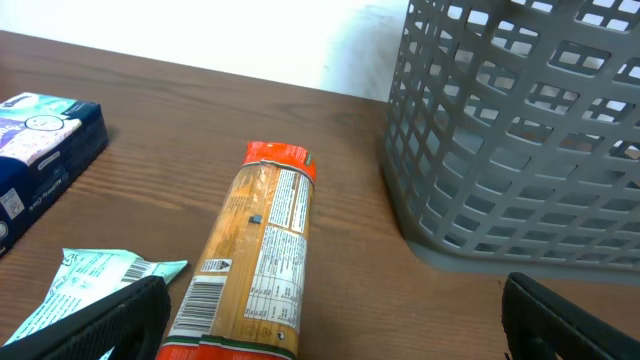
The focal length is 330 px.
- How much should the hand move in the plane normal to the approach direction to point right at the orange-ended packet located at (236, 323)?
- 5.4 cm left / 10.0 cm down
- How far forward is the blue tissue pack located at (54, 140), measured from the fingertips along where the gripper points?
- 19.4 cm
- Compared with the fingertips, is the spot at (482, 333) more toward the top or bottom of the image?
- bottom
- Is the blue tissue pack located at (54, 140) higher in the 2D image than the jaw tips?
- yes
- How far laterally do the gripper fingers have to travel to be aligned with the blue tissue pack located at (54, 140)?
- 23.2 cm left
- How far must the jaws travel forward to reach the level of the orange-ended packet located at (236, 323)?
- 7.3 cm
